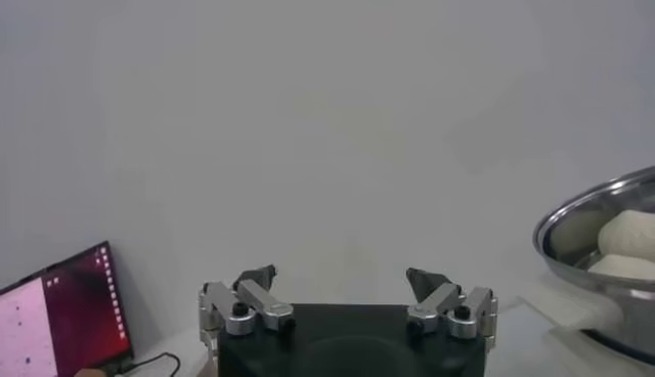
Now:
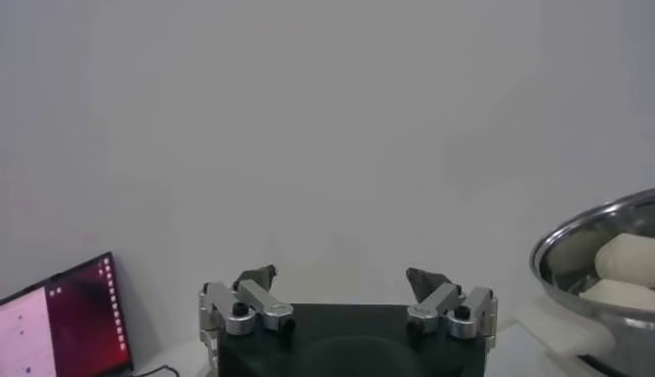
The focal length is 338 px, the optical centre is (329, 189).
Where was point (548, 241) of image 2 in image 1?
[552, 218]
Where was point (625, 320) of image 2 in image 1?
[631, 292]
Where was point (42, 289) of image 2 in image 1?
[39, 280]
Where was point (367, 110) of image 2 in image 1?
[366, 92]
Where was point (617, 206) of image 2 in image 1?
[623, 183]
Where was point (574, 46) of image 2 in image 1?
[577, 23]
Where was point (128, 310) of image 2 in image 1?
[127, 299]
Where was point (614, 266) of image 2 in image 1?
[618, 242]
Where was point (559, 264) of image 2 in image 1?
[563, 243]
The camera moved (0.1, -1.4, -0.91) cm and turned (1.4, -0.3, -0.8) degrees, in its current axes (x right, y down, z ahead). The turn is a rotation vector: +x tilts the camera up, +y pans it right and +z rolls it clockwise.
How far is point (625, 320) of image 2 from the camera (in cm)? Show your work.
Match in image 1: (631, 292)
Lens distortion: small
Without the rotation = (631, 292) rotated by (-1.4, 0.3, 0.8) degrees = (635, 306)
Disparity in y = 306 - 320 = -14 px
Pixels from centre = 306 - 189 = 117 px
Depth = (focal length * move down - pixels from centre * move ahead) / disparity = (338 * (-1.4) - 117 * (-0.91)) / (-14) = (-473.2 - (-106.47)) / (-14) = -366.73 / (-14) = 26.2 cm
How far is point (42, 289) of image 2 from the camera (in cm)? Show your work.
Match in image 1: (39, 280)
Lens distortion: small
Without the rotation = (39, 280) rotated by (-1.4, 0.3, 0.8) degrees = (39, 284)
Disparity in y = 284 - 289 = -5 px, too small to triangulate
Estimated depth: about 74.7 cm
